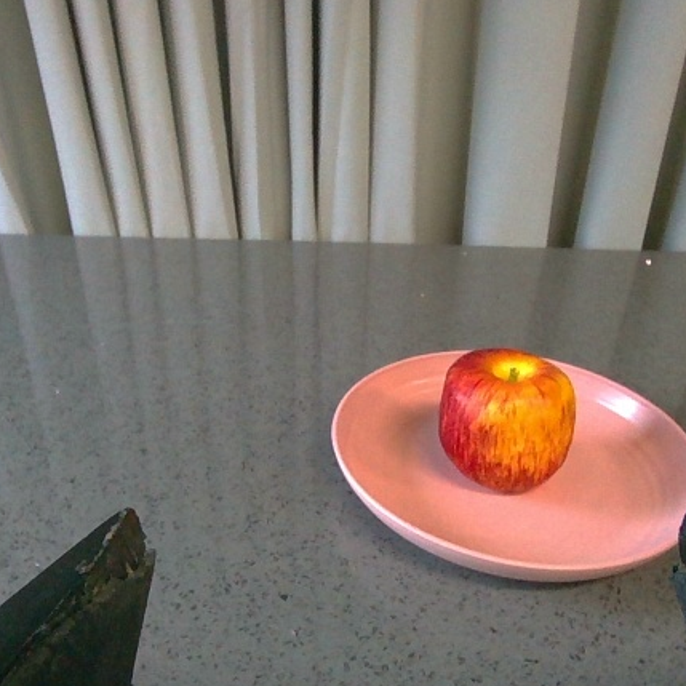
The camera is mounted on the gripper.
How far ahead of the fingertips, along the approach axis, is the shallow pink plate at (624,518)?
~16.6 cm.
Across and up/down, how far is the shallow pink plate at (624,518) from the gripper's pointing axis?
Right 13.3 cm and down 15.0 cm.
